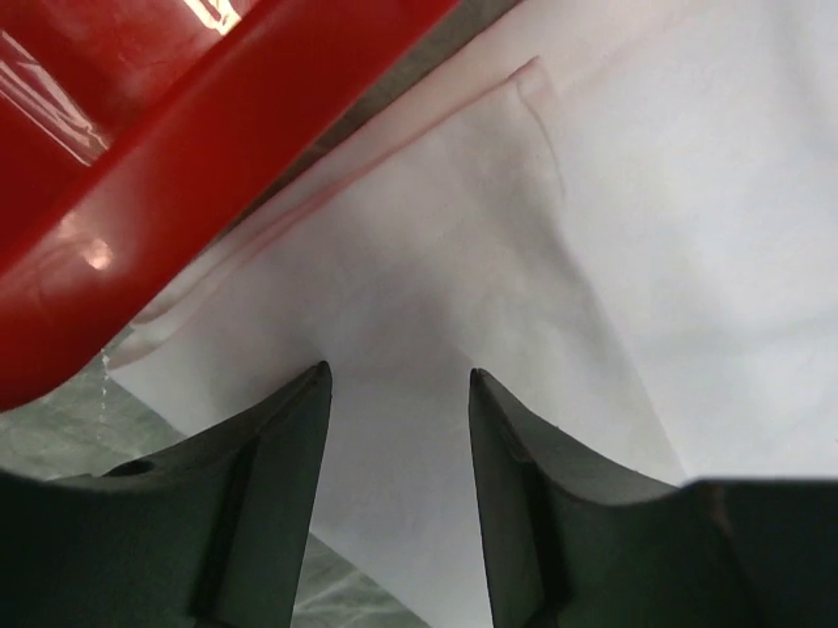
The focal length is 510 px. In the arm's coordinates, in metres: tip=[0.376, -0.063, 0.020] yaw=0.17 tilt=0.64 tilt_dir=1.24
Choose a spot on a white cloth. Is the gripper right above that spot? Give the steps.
White cloth: pixel (650, 206)
Going straight down, the gripper lands at: (387, 364)
Error right in the image ~ 0.088 m
Error up in the image ~ 0.046 m
Image right, in the arm's axes = (cos(yaw), sin(yaw)) = (cos(0.17), sin(0.17)) = (0.986, 0.169)
Image up, in the arm's axes = (-sin(yaw), cos(yaw)) = (-0.169, 0.986)
Move = error right * image right + error up * image up = 0.088 * (0.986, 0.169) + 0.046 * (-0.169, 0.986) = (0.079, 0.060) m
Target = tip + move = (0.376, -0.063) + (0.079, 0.060) = (0.455, -0.003) m
Distance to move = sqrt(0.079**2 + 0.060**2) = 0.099 m
Lined up (within 0.02 m)? 0.099 >= 0.02, so no
